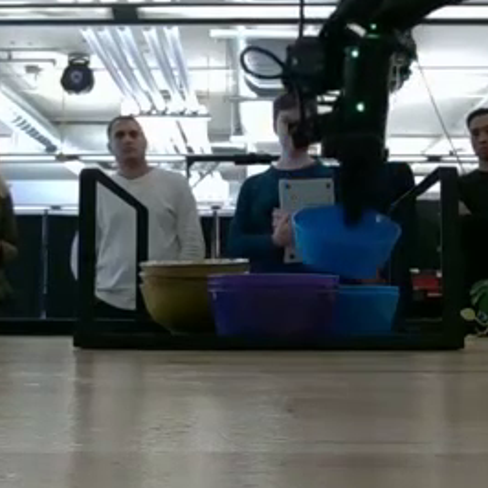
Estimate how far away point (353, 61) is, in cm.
66.9
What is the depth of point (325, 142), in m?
0.618
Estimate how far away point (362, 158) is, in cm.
61.0
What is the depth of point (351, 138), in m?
0.613
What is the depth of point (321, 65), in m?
0.698
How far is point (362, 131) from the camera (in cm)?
67.2
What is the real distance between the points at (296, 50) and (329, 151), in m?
0.183
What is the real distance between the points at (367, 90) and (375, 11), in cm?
8.4
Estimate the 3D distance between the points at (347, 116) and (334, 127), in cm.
1.9
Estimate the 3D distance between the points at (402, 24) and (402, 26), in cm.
0.4
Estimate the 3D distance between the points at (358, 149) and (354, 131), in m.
0.070
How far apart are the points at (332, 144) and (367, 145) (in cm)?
3.6
